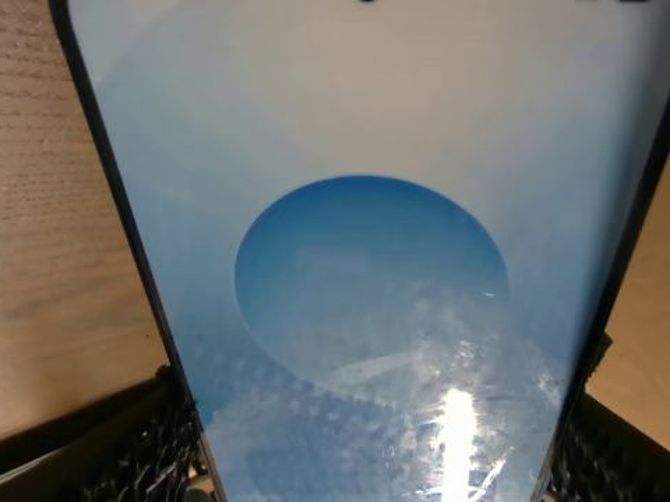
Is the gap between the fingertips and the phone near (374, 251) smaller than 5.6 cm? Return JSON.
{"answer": true}

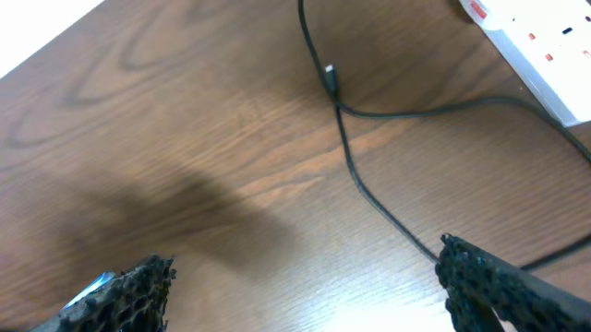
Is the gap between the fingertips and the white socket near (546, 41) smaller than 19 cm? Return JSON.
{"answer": false}

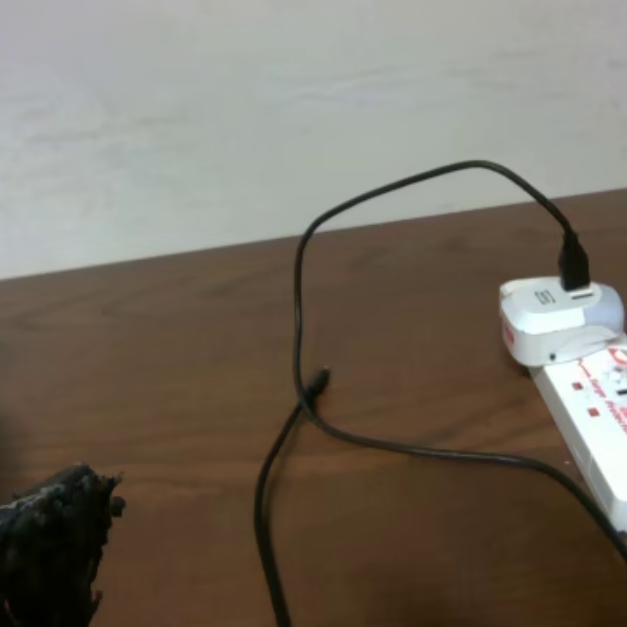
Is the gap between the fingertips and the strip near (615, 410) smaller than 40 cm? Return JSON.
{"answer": true}

